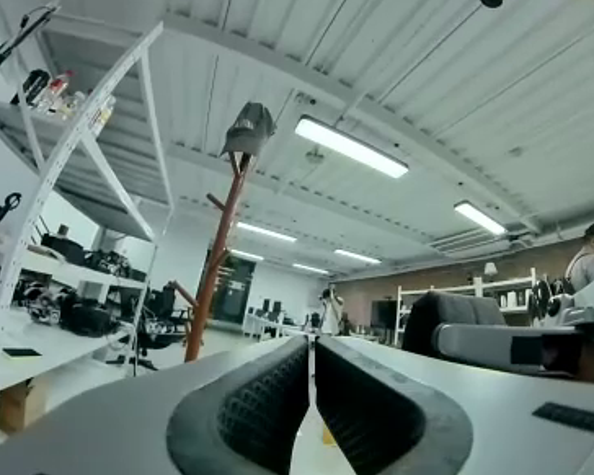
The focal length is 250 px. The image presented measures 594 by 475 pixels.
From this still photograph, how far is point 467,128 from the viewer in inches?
77.25

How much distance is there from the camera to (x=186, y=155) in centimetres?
319.6

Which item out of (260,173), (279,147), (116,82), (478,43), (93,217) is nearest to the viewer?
(116,82)

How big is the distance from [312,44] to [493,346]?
6.916 feet

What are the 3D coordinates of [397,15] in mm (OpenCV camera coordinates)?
(661, -1481, 1203)

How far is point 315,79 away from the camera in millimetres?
1740

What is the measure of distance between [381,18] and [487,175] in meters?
2.320

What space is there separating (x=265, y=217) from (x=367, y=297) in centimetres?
288.3

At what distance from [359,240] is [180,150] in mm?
3827

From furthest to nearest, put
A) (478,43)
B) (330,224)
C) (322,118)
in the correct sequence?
(330,224)
(322,118)
(478,43)

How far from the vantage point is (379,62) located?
62.84 inches

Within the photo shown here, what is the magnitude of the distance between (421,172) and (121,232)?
340.1 centimetres

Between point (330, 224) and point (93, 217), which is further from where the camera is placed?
point (330, 224)

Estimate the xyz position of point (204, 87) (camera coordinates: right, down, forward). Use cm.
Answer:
(-93.3, -147.6, 212.5)

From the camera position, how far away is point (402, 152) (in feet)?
8.237

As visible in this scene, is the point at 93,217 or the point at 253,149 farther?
the point at 93,217

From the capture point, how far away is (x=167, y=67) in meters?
1.915

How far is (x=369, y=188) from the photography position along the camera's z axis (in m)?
3.357

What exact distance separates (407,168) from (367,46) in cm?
118.3

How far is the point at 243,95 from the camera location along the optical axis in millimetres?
2176

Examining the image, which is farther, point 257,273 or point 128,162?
point 257,273

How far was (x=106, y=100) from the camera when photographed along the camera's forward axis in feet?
2.226

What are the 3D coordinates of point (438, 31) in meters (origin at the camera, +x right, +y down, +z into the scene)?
(0.973, -1.420, 1.225)
